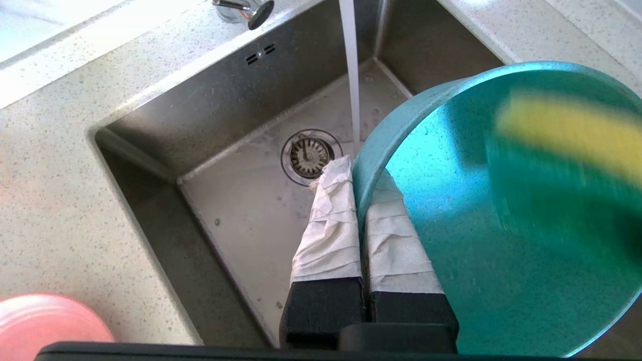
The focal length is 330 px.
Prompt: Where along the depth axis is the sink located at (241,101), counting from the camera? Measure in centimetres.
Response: Roughly 53 centimetres from the viewpoint.

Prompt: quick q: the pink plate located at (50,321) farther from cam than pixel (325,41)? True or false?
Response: False

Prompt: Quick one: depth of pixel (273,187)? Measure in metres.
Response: 0.59 metres, roughly.

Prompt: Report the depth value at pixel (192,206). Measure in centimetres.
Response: Maybe 58 centimetres.

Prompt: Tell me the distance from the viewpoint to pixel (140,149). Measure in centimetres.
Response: About 48 centimetres.

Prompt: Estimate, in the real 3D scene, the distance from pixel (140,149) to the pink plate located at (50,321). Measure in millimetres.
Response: Straight line: 251 millimetres.

